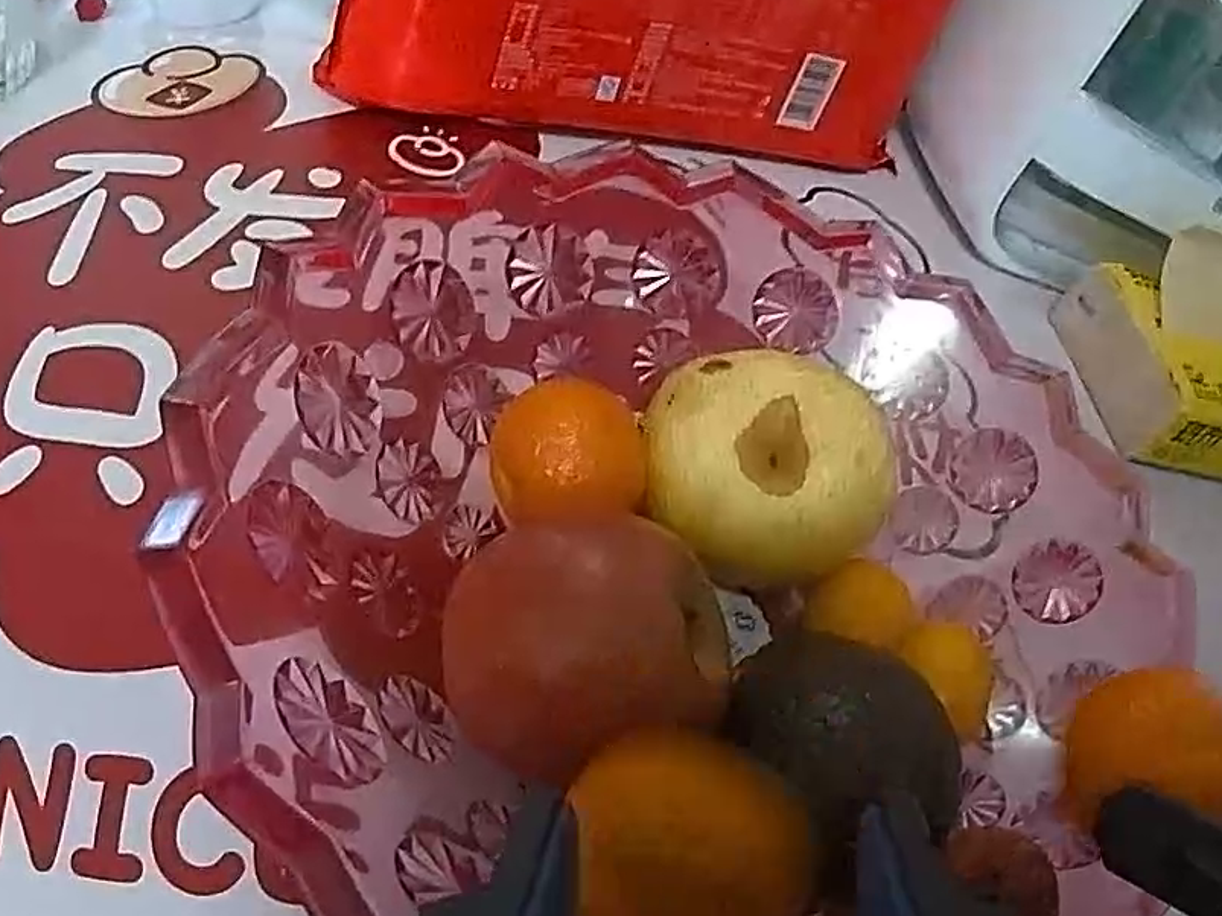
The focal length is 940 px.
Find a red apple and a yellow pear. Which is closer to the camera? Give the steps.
Red apple: at (575, 652), depth ≈ 18.8 cm
Yellow pear: at (773, 469), depth ≈ 24.3 cm
Depths: 18.8 < 24.3
Closer to the camera: red apple
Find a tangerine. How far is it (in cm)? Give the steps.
Pixel: (568, 454)
Endpoints: (488, 457), (645, 439)
Span in pixels = sqrt((645 - 488)^2 + (457 - 439)^2) = 158 px
Physical span ≈ 4.1 cm
Depth = focal length * physical span / span in pixels = 940 * 4.1 / 158 = 24.4 cm
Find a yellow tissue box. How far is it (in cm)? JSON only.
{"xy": [1199, 378], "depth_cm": 38.7}
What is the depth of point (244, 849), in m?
0.191
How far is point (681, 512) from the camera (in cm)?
24.3
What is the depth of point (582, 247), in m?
0.269
